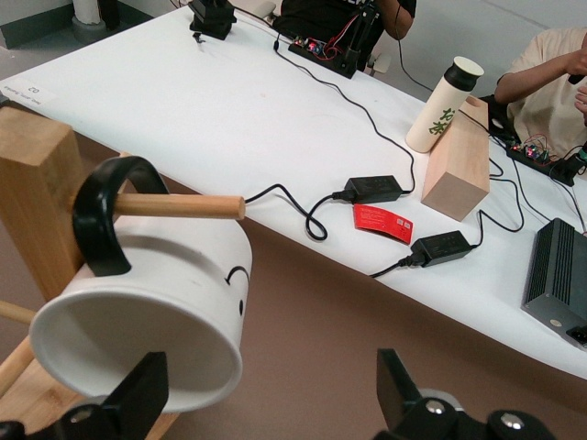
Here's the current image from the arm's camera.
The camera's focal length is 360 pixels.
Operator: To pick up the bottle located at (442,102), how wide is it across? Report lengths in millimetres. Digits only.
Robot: 62
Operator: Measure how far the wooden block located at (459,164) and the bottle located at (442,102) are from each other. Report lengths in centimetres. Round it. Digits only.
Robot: 16
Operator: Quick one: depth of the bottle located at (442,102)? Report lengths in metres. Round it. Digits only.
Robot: 0.77
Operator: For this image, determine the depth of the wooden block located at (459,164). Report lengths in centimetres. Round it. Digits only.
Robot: 70
